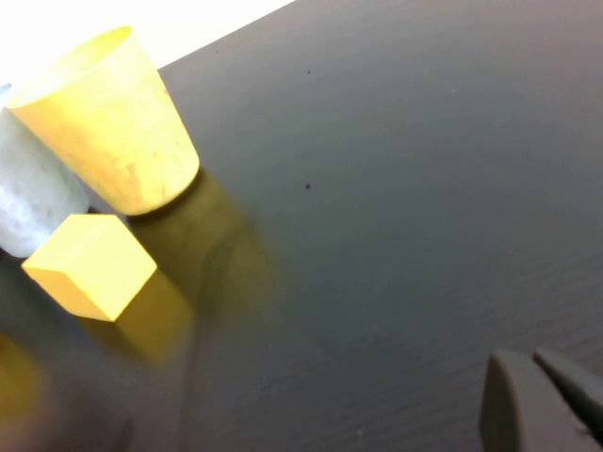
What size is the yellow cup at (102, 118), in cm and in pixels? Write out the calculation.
Physical size ≈ 9.5 cm
Opposite edges: (62, 57), (161, 205)
Size in pixels = √((161 - 62)² + (205 - 57)²) = 178 px
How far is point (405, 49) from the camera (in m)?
0.305
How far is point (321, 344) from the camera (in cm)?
18.2
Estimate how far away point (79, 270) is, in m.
0.218
